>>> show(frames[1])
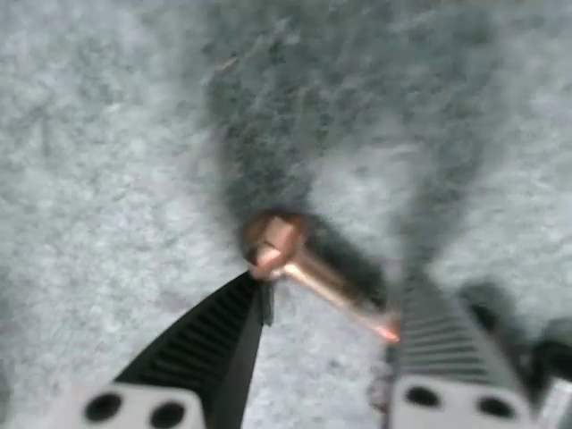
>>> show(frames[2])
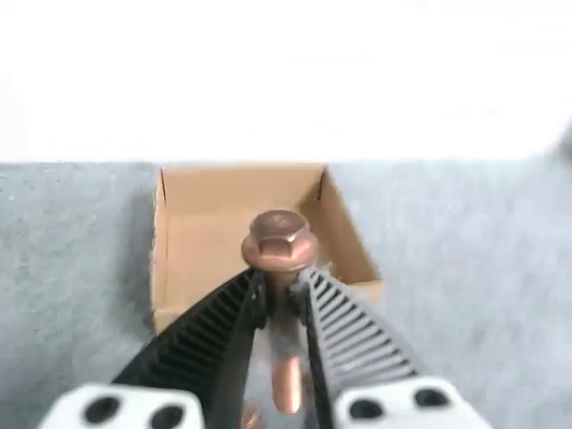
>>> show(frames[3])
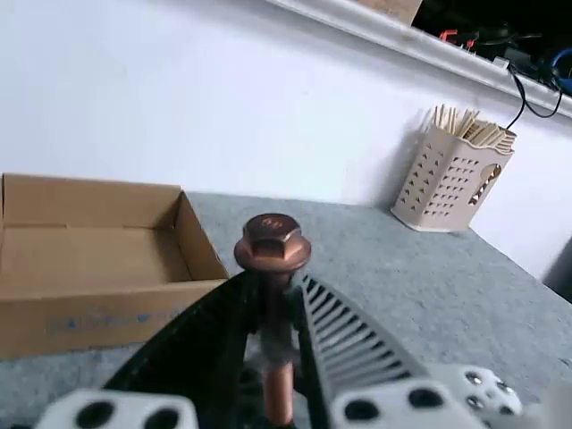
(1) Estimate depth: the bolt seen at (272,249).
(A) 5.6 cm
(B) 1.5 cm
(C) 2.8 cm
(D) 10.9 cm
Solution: D
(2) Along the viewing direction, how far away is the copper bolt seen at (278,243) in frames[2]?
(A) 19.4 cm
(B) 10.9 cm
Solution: B
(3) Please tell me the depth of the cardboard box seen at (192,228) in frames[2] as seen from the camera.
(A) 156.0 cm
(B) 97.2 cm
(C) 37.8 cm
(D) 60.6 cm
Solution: C
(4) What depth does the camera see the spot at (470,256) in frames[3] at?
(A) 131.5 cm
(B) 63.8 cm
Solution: B
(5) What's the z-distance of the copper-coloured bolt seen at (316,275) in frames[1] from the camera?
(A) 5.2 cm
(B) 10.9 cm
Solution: B
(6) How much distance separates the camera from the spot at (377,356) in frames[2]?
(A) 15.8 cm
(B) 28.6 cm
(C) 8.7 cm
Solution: C
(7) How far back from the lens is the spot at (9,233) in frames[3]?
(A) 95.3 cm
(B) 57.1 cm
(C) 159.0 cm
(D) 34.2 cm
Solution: D
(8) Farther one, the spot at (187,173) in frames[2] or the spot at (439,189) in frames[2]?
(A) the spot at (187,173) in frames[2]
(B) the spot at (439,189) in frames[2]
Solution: B
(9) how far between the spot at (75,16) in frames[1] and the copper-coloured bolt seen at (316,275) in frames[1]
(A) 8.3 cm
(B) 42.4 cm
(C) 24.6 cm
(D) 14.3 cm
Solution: A
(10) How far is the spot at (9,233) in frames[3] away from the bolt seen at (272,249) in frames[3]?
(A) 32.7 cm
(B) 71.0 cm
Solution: A
